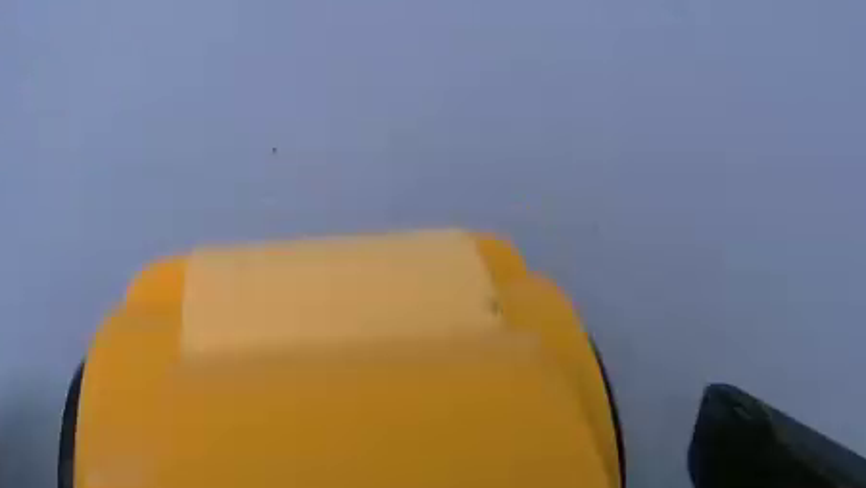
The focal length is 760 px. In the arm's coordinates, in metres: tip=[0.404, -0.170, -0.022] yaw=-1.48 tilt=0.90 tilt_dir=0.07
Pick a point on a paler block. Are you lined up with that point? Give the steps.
Paler block: pixel (335, 292)
Going straight down, the gripper lands at: (334, 433)
Error right in the image: about 0.000 m
Error up in the image: about 0.012 m
Image right, in the arm's axes = (cos(yaw), sin(yaw)) = (cos(-1.48), sin(-1.48)) = (0.091, -0.996)
Image up, in the arm's axes = (-sin(yaw), cos(yaw)) = (0.996, 0.091)
Move = error right * image right + error up * image up = 0.000 * (0.091, -0.996) + 0.012 * (0.996, 0.091) = (0.012, 0.001) m
Target = tip + move = (0.404, -0.170) + (0.012, 0.001) = (0.416, -0.169) m
Distance to move = sqrt(0.012^2 + 0.001^2) = 0.012 m
Lined up (within 0.02 m)? 0.012 < 0.02, so yes
